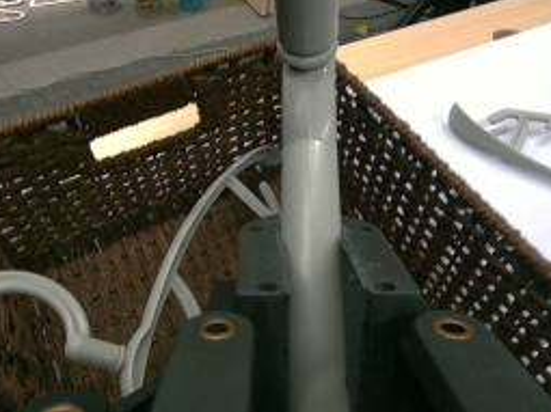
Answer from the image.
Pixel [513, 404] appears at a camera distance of 5.5 cm.
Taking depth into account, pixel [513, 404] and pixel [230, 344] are 3.7 cm apart.
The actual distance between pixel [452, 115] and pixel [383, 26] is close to 146.8 cm.
